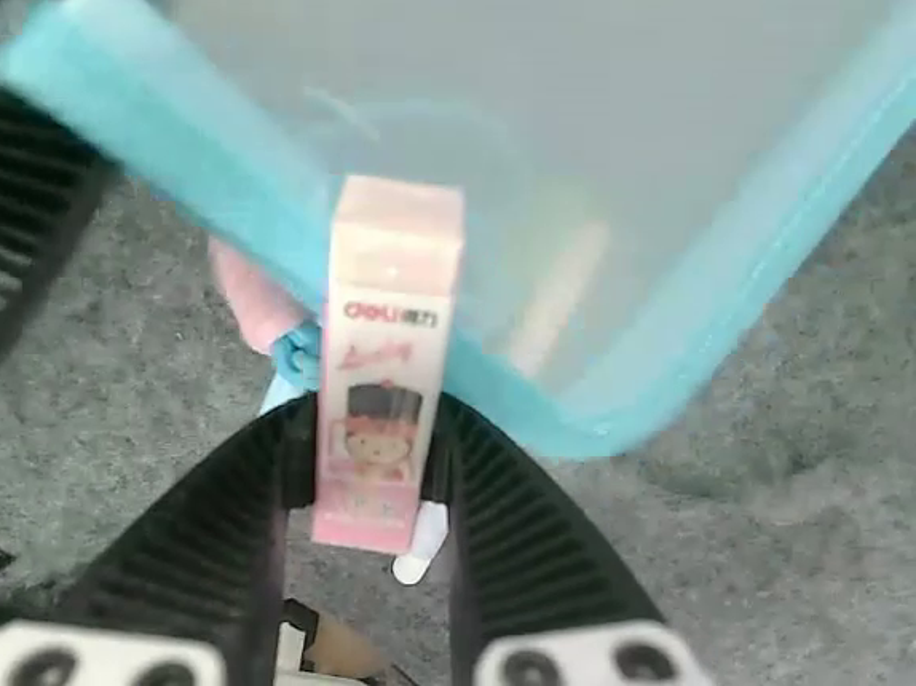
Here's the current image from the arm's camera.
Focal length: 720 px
Q1. need width of the pink eraser box
Measure in cm. Format: JSON
A1. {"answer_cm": 1.8}

